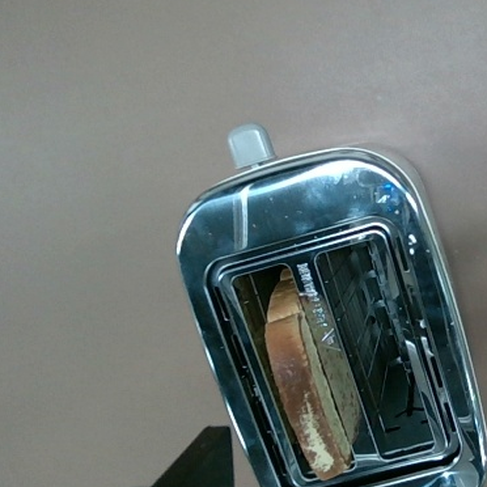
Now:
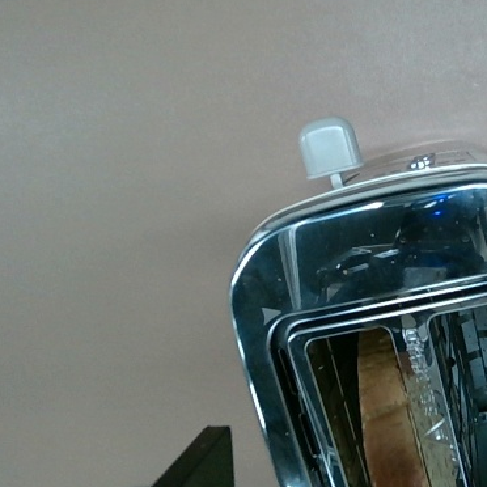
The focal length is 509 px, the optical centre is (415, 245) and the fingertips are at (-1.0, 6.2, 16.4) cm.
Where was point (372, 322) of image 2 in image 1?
[276, 261]
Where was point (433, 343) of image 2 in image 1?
[322, 274]
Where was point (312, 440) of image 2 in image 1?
[241, 354]
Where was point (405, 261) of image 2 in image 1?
[294, 215]
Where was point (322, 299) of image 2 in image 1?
[240, 246]
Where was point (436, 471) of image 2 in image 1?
[335, 374]
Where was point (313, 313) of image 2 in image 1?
[235, 257]
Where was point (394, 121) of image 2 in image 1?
[317, 129]
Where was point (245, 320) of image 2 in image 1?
[188, 264]
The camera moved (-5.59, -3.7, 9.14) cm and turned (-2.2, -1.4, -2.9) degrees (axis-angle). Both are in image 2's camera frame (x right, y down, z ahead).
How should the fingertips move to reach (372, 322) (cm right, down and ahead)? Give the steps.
Match in image 1: (276, 261)
Lens distortion: small
Corrected for the turn = (276, 261) rotated by (2.2, 1.4, 2.9) degrees = (289, 235)
Shift in y = 235 - 322 = -87 px
Pixels from centre = 235 - 245 = -10 px
Depth = (focal length · move down - pixels from centre · move ahead) / shift = (509 · (-3.7) - (-10) · 9.14) / (-87) = (-1883.3 - (-91.4)) / (-87) = -1791.9 / (-87) = 20.6 cm
Right of the camera = (x - centre x) · depth / focal length = (372 - 415) · 20.6 / 509 = -1.7 cm
Down from the camera = (y - centre y) · depth / focal length = (322 - 245) · 20.6 / 509 = 3.1 cm
Offset = (right, down, depth) - fingertips = (-1.7, 3.1, 20.6) - (-1.0, 6.2, 16.4) = (-0.7, -3.1, 4.2) cm
Would closing now pinch that exact spot? no
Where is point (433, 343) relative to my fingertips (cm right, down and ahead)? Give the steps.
Match in image 1: (322, 274)
Lens distortion: small
Corrected for the turn = (322, 274) rotated by (2.2, 1.4, 2.9) degrees = (334, 250)
Shift in x = 334 - 433 = -99 px
Pixels from centre = 334 - 415 = -81 px
Depth = (focal length · move right - pixels from centre · move ahead) / shift = (509 · (-5.59) - (-81) · 9.14) / (-99) = (-2845.31 - (-740.34)) / (-99) = -2104.97 / (-99) = 21.3 cm
Right of the camera = (x - centre x) · depth / focal length = (433 - 415) · 21.3 / 509 = 0.8 cm
Down from the camera = (y - centre y) · depth / focal length = (343 - 245) · 21.3 / 509 = 4.1 cm
Offset = (right, down, depth) - fingertips = (0.8, 4.1, 21.3) - (-1.0, 6.2, 16.4) = (1.8, -2.1, 4.9) cm
Would closing now pinch that exact spot? no
